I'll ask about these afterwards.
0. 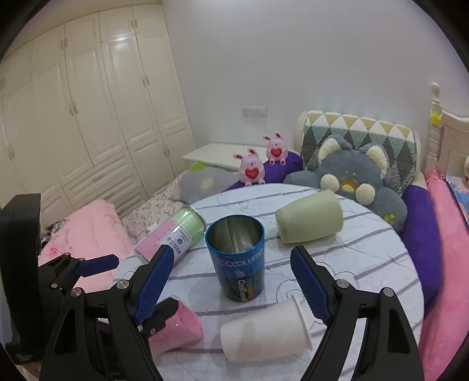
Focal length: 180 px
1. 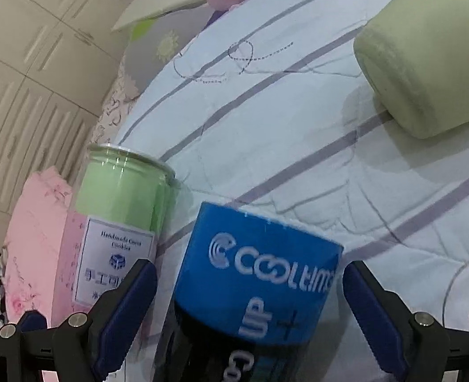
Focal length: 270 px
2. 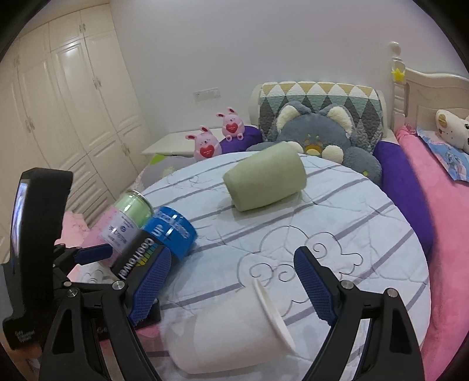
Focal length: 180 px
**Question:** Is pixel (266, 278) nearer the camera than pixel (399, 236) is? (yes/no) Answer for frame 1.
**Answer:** Yes

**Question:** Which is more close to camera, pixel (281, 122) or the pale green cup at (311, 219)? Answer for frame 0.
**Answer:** The pale green cup at (311, 219)

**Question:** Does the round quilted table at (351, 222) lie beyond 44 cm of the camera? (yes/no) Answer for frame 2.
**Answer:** No

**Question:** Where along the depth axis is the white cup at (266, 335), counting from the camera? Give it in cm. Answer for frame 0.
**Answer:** 13.4 cm

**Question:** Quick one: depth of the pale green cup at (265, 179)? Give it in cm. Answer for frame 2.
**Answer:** 23.0 cm

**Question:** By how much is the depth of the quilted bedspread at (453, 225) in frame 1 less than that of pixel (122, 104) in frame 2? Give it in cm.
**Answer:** 136.2 cm

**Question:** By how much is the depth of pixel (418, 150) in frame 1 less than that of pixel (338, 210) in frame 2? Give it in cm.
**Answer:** 10.0 cm

